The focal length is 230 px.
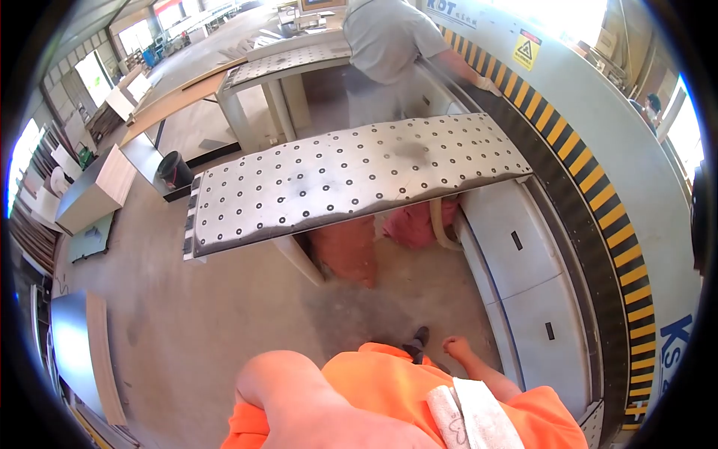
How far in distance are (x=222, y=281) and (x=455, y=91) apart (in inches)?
81.23

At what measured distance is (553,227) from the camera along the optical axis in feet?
2.325

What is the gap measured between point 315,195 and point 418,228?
0.850 metres

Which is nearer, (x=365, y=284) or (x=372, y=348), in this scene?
(x=372, y=348)

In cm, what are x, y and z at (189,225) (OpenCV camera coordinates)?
(-65.6, 2.9, 70.2)

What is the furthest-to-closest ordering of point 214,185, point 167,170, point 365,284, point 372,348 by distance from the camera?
point 167,170 → point 365,284 → point 214,185 → point 372,348

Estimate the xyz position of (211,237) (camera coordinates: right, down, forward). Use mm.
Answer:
(-506, 69, 661)

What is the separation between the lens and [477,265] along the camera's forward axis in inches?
52.78

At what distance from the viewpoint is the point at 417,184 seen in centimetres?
72.9

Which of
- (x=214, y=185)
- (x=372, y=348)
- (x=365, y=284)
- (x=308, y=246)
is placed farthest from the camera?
(x=365, y=284)

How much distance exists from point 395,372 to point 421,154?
71.0 cm

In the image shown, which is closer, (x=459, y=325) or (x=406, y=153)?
(x=406, y=153)

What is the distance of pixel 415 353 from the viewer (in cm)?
55.5

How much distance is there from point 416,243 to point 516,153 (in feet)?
3.039

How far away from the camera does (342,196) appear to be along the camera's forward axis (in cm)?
72.2

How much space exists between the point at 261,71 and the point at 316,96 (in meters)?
0.681

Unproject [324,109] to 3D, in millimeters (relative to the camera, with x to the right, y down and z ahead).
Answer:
(-306, -929, 1804)

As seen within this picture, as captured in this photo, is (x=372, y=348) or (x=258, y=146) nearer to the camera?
(x=372, y=348)

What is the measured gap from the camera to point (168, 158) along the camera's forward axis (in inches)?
72.25

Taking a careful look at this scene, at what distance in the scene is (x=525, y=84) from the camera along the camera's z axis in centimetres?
86.4

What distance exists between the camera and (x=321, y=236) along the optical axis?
106.3 centimetres

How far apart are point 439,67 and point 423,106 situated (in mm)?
332

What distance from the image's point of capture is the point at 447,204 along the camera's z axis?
48.43 inches
